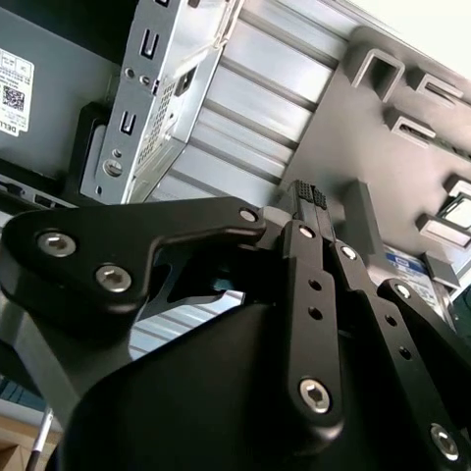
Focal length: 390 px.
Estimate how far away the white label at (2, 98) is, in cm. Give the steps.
True span ≈ 4.1 cm
Edge pixels: (2, 50), (2, 130)
Span in pixels = 130 - 50 = 80 px
Distance from the camera = focal length * true span / span in pixels = 390 * 4.1 / 80 = 20.0 cm
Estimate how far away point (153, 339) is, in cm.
51.8
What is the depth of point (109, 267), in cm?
7.4
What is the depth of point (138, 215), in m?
0.09
